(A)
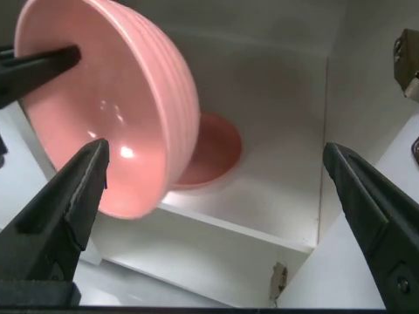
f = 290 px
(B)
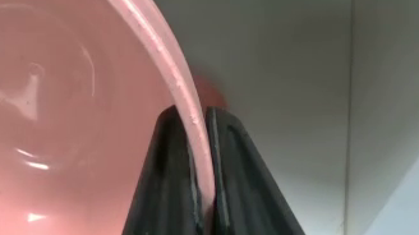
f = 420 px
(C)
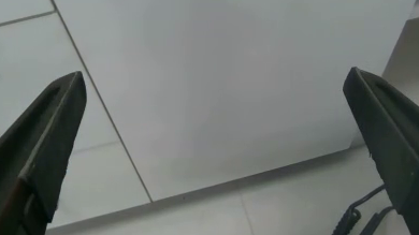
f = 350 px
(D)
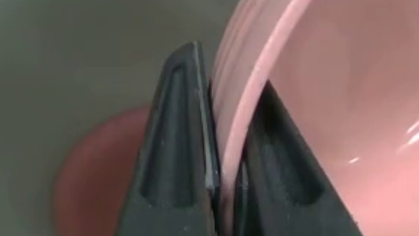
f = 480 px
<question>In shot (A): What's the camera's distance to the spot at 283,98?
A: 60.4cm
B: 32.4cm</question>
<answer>A</answer>
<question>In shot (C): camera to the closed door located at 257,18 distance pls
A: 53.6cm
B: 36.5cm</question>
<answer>B</answer>
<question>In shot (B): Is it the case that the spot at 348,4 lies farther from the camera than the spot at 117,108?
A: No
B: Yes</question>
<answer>B</answer>
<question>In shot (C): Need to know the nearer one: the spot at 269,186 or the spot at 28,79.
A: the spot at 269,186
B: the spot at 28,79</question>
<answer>B</answer>
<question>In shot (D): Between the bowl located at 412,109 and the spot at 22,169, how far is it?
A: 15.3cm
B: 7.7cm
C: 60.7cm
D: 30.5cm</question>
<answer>D</answer>
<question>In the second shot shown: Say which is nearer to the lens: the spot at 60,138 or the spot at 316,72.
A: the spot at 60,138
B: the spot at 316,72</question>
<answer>A</answer>
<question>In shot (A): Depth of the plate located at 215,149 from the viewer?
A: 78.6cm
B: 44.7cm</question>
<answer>B</answer>
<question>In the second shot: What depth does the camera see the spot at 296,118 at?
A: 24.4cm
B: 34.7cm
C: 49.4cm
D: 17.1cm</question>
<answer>C</answer>
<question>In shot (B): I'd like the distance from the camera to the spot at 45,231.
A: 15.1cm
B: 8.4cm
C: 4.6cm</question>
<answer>A</answer>
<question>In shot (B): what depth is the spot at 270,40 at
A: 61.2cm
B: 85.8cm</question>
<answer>A</answer>
